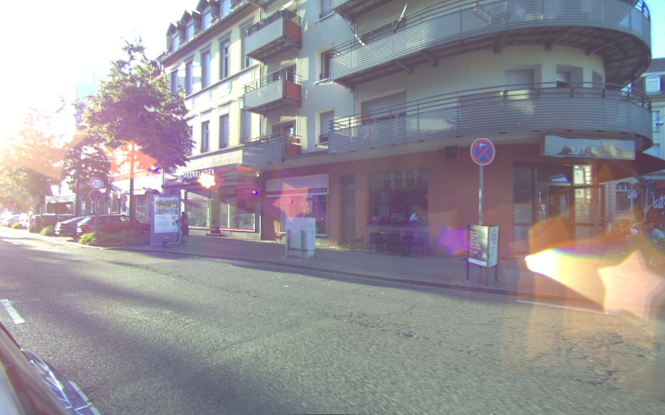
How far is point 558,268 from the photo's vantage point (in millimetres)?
9114

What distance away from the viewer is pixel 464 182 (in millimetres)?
11614

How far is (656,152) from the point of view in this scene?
1144 centimetres

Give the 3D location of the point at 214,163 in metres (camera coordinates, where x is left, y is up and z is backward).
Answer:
(7.29, 2.71, -22.38)

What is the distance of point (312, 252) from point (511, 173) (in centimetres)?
690

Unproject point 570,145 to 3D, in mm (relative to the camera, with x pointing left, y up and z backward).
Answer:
(-7129, 1741, -10147)

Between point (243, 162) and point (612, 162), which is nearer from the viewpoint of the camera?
point (612, 162)

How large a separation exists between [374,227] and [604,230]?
7.50 metres

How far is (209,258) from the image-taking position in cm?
1302

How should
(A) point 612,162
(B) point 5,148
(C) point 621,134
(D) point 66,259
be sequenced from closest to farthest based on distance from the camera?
(C) point 621,134 → (D) point 66,259 → (A) point 612,162 → (B) point 5,148

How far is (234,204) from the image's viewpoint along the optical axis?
2169 centimetres

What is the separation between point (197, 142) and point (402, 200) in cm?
1454

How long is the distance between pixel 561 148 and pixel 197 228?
20973 millimetres

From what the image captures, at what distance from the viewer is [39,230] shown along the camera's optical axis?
1168 inches

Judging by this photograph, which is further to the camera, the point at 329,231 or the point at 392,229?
the point at 329,231

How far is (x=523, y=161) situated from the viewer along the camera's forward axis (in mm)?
11254

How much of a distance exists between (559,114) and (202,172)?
17752 millimetres

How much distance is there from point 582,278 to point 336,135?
352 inches

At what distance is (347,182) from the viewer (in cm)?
1525

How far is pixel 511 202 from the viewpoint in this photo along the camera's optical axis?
437 inches

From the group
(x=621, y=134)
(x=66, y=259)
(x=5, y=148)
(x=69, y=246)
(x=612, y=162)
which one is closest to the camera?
(x=621, y=134)

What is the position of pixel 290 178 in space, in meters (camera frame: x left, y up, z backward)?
(1.84, 1.35, -17.21)

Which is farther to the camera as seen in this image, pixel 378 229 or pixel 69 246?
pixel 69 246
